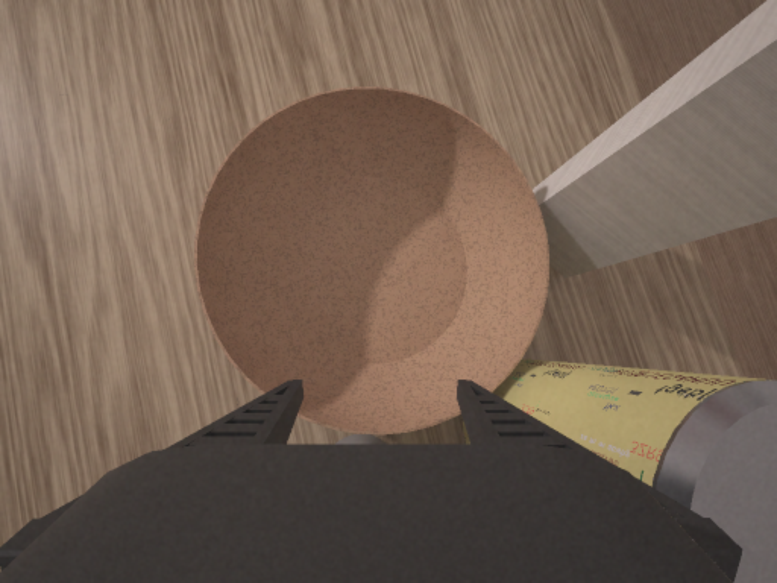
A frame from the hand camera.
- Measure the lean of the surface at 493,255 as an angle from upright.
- About 50°
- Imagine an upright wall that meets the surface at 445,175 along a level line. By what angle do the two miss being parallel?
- About 50°
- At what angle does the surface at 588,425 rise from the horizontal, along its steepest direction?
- About 90°
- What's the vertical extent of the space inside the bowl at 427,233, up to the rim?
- About 0.037 meters
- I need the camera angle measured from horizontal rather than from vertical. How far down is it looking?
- About 79°
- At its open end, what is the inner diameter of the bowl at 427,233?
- About 0.148 meters
